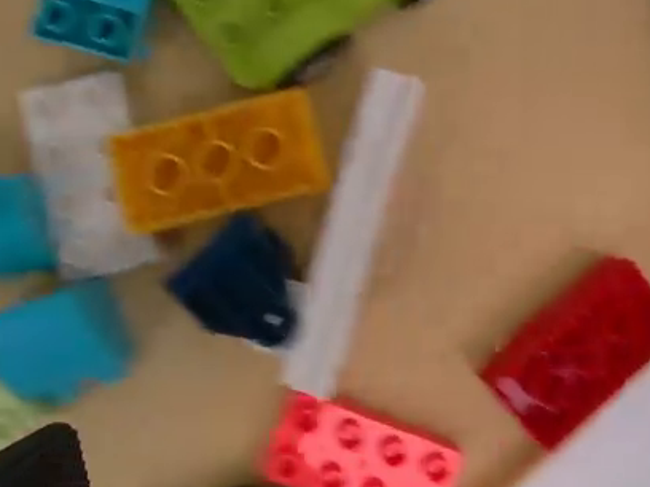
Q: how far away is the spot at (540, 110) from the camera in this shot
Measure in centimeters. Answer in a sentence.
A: The spot at (540, 110) has a depth from the camera of 22.2 cm.
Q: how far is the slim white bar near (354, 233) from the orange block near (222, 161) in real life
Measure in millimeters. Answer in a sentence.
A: The slim white bar near (354, 233) lies at a distance from the orange block near (222, 161) of about 50 mm.
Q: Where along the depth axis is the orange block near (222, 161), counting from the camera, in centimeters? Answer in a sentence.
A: The orange block near (222, 161) lies at roughly 20.0 cm from the camera.
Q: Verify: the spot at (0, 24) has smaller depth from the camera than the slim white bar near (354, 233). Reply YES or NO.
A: NO
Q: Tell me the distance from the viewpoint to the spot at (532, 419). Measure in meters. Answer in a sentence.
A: The z-distance from the camera to the spot at (532, 419) is 0.203 m.
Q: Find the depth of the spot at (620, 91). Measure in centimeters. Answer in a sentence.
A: The estimated depth of the spot at (620, 91) from the camera is 22.1 cm.
